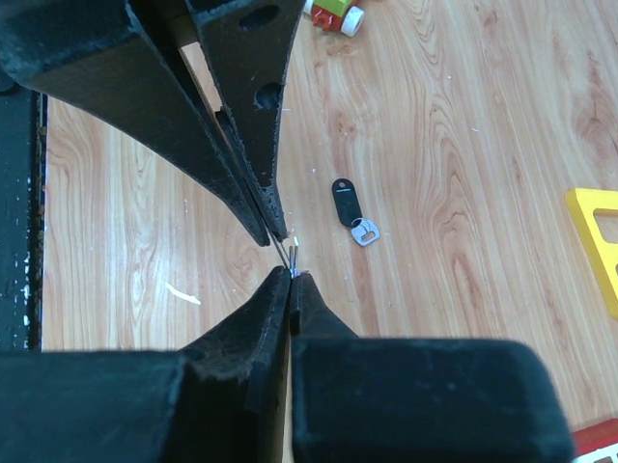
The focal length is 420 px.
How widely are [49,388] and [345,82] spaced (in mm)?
423

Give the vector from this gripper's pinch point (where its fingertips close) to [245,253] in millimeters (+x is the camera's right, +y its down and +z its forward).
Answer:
(-49, 2, 212)

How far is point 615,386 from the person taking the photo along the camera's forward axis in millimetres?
369

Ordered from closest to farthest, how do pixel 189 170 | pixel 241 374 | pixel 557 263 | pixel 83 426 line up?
1. pixel 83 426
2. pixel 241 374
3. pixel 189 170
4. pixel 557 263

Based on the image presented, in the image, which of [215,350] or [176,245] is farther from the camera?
[176,245]

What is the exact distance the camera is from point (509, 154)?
1.375 ft

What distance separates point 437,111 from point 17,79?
41.4 cm

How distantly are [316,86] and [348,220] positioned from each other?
0.14 m

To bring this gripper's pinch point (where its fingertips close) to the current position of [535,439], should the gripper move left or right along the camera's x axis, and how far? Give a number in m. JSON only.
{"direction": "right", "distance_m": 0.022}

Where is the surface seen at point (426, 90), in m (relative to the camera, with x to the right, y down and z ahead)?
(0.122, -0.147, 0.427)

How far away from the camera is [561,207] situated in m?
0.41

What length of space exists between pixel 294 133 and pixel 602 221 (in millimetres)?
318

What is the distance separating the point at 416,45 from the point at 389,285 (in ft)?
0.85

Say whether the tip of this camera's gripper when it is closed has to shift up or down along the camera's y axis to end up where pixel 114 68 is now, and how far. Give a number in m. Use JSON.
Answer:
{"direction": "up", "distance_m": 0.044}

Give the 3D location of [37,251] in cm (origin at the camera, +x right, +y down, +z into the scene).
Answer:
(-22.8, 1.7, 34.5)

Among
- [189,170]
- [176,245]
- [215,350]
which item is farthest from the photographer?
[176,245]

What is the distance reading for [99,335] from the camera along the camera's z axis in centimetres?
33.1

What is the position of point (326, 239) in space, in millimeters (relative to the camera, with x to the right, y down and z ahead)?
(16, 7, 373)

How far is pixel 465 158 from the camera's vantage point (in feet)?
1.35

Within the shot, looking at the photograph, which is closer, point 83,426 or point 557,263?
point 83,426

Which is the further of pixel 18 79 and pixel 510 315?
pixel 510 315

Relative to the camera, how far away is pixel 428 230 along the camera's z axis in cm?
38.7

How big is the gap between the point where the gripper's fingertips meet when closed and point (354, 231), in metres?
0.23

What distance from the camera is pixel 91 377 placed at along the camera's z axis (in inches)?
1.28

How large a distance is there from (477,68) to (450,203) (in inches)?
6.38

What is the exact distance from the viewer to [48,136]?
36.9 cm

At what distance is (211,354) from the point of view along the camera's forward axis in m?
0.08
